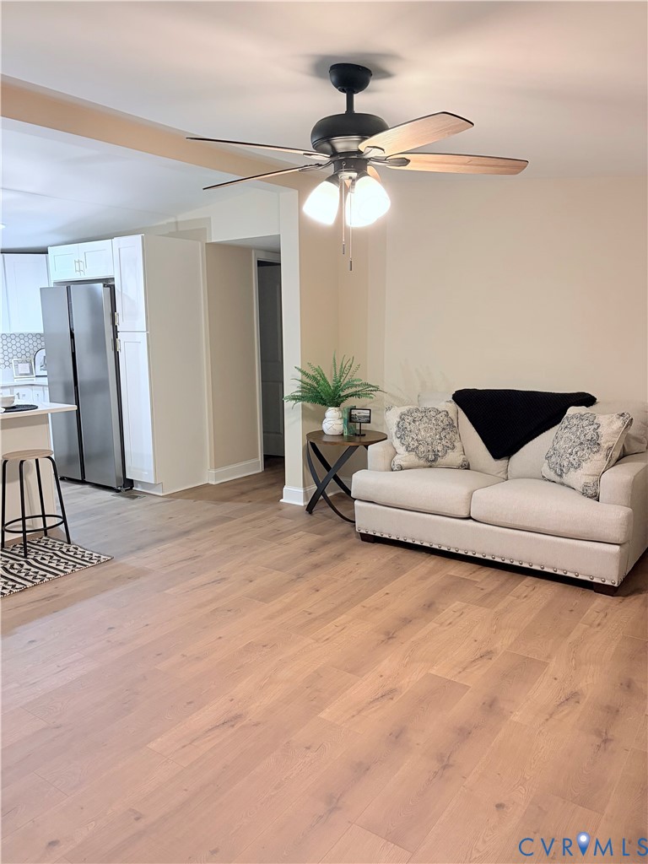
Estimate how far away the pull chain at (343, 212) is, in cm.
239.9
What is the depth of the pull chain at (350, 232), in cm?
240.3
